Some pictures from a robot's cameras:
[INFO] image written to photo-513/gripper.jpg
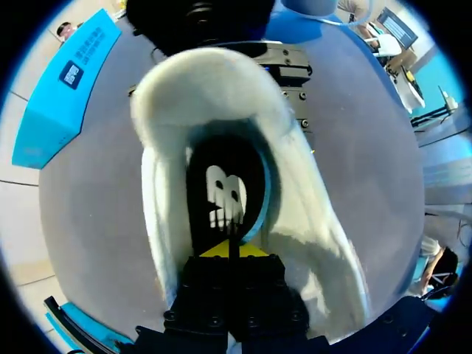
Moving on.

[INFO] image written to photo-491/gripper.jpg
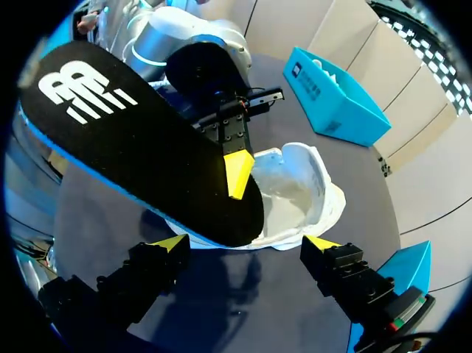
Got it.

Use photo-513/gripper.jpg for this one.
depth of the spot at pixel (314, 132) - 148 millimeters
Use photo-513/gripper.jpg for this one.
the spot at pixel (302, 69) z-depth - 76 millimeters
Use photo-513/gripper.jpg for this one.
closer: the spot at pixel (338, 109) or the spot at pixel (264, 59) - the spot at pixel (264, 59)
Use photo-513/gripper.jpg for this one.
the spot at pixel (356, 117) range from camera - 148 millimeters
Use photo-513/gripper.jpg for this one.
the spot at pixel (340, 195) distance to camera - 141 millimeters
